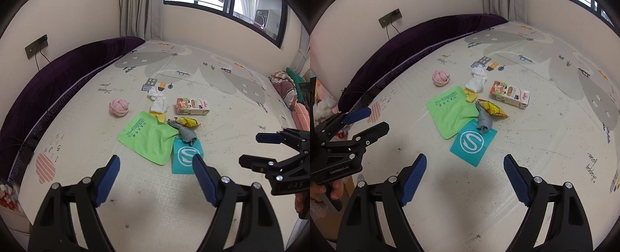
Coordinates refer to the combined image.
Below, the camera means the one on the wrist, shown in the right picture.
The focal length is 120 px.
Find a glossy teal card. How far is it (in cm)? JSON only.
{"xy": [475, 143], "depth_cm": 30.4}
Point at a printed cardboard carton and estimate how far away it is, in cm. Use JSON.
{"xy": [510, 95], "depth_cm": 33.0}
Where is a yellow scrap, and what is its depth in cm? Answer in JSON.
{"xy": [471, 95], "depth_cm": 39.2}
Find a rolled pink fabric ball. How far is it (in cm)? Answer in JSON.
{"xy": [441, 77], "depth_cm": 41.1}
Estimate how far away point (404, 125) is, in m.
0.395
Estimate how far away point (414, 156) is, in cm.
33.6
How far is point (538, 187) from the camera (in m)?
0.067
